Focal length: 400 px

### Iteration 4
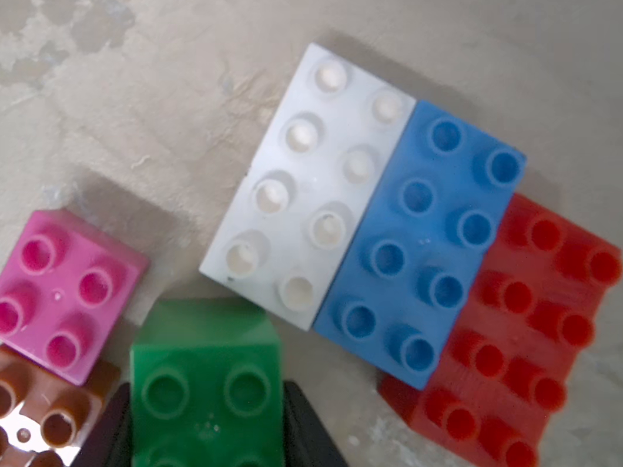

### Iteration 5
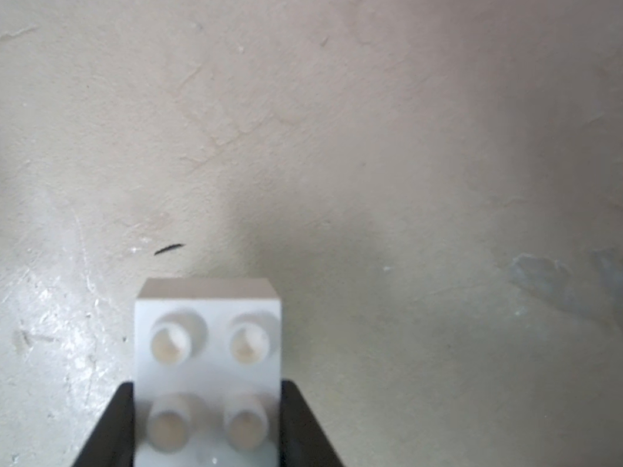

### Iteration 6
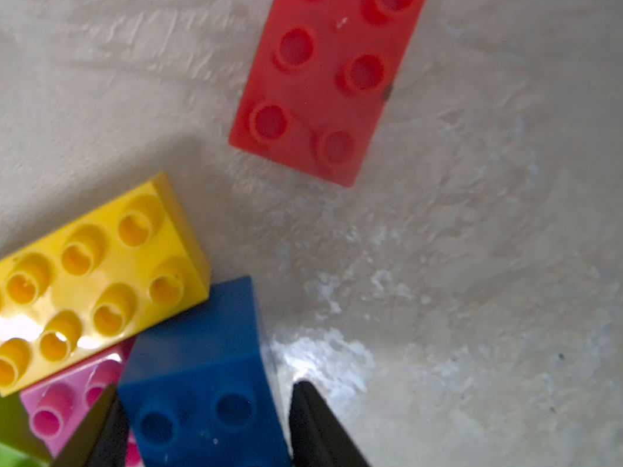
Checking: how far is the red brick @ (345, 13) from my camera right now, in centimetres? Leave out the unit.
8.7
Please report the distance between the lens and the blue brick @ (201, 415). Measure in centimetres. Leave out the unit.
8.3
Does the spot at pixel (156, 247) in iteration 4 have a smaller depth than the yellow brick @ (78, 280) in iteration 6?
no
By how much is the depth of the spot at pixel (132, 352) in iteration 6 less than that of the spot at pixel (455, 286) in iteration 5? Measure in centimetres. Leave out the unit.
7.5
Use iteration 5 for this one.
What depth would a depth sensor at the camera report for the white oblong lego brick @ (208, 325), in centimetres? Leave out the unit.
9.1
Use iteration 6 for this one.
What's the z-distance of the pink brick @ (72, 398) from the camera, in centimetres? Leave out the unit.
9.8
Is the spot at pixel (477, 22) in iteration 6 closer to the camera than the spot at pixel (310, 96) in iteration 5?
yes
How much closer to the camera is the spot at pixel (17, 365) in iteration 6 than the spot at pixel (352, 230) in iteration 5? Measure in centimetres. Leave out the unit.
6.4
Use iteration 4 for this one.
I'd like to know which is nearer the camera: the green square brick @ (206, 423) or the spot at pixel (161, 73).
green square brick @ (206, 423)
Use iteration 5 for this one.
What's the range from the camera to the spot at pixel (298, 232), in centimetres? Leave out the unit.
15.0
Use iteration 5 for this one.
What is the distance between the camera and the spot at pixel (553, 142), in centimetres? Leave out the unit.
16.5
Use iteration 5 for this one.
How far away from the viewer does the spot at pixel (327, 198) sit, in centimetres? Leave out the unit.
15.1
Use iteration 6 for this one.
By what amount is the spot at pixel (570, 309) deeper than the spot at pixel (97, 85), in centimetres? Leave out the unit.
4.8
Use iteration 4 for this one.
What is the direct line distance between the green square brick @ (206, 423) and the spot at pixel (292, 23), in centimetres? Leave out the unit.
10.7
